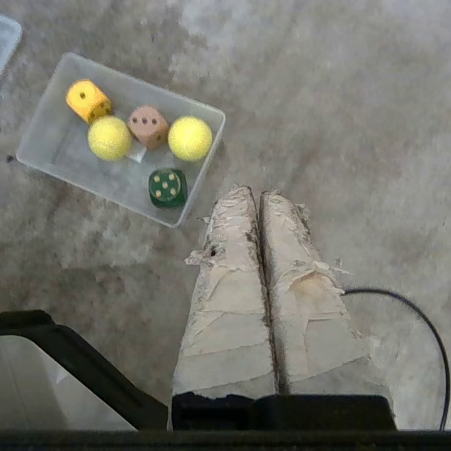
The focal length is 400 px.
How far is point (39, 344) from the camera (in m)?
0.38
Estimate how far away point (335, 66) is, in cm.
63.8
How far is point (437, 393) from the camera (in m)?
0.58
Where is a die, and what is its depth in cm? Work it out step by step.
Position in the image: (148, 126)
Edges: (133, 111), (164, 142)
Apparent size = √((164 - 133)² + (142 - 111)²) = 44 px
True size ≈ 6.4 cm
Depth = focal length × true size / apparent size = 400 × 6.4 / 44 = 58.2 cm
